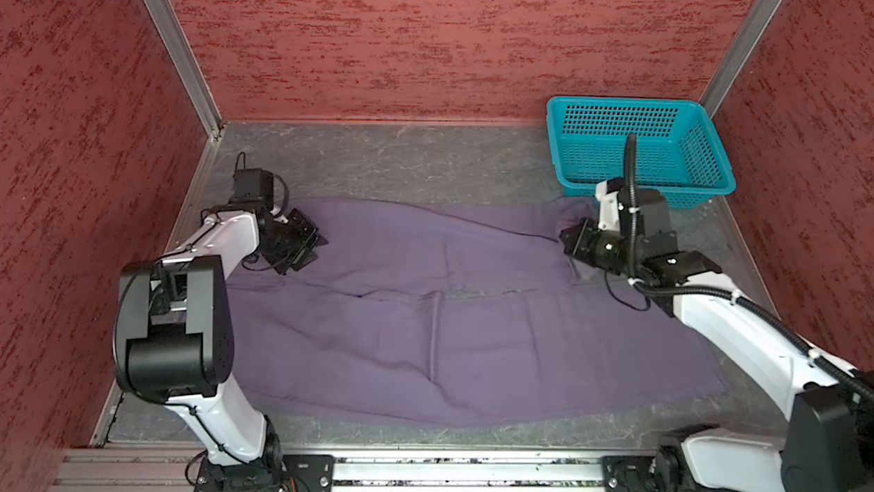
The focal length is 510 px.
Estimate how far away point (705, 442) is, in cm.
61.9
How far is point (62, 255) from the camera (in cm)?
76.4
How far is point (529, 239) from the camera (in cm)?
103.9
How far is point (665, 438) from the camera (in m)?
0.69
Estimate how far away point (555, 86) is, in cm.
118.3
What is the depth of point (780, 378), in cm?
47.6
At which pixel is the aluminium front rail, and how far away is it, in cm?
(88, 482), 76.4 cm
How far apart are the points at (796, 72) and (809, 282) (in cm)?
38.9
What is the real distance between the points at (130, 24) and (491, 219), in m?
0.79
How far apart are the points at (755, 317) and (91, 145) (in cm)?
96.9
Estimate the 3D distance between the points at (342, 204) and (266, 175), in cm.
28.2
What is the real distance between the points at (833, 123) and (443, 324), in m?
0.75
